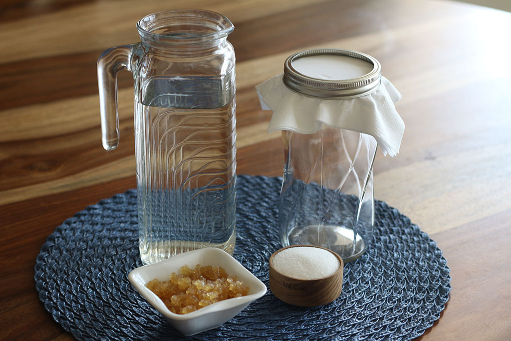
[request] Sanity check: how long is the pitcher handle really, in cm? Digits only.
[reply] 9.2
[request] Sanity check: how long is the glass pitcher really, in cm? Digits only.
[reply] 21.7
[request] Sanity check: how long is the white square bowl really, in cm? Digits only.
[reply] 11.4
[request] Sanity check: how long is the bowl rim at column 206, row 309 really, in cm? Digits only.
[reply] 11.2
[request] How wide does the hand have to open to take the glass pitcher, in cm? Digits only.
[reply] 11.9
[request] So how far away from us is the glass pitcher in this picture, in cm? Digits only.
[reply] 86.0
